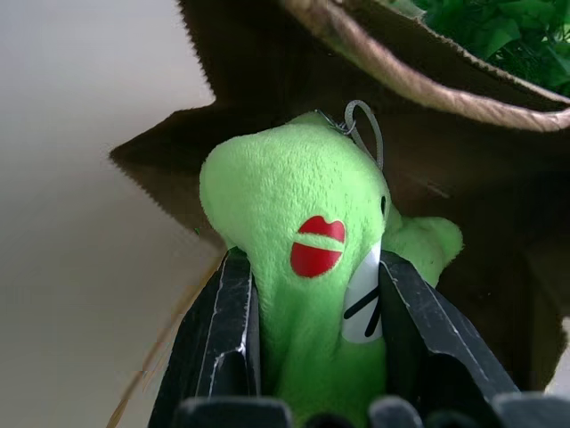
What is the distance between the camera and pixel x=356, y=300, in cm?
It's about 7.6 centimeters away.
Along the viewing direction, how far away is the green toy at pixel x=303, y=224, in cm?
The depth is 7.6 centimeters.
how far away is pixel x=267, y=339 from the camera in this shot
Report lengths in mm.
The depth is 75 millimeters.
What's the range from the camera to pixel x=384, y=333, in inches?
Estimated at 3.0 inches.
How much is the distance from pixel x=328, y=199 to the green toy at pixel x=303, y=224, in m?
The distance is about 0.008 meters.
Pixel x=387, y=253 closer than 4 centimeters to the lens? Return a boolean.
False
